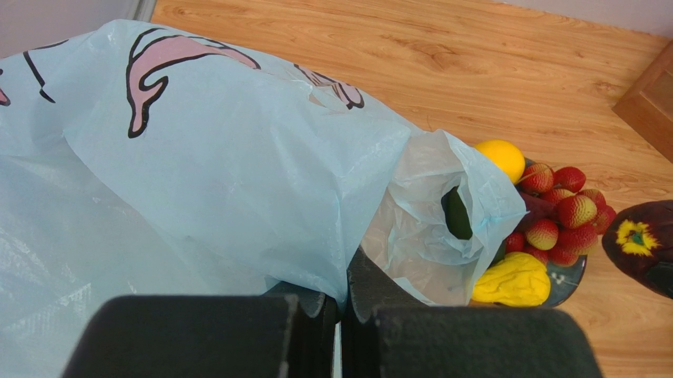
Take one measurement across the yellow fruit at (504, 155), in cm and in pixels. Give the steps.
True size ≈ 5.7 cm
Opposite edges: (488, 140), (522, 172)
Size in the image = √((522 - 488)² + (172 - 140)²) = 47 px
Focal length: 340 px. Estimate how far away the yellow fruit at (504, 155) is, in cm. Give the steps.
Distance = focal length × true size / size in the image = 340 × 5.7 / 47 = 41.2 cm
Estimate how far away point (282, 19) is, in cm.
51.7
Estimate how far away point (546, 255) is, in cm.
42.2
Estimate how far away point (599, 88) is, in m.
0.59
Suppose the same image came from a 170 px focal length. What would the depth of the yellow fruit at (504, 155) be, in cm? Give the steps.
Distance = focal length × true size / size in the image = 170 × 5.7 / 47 = 20.6 cm
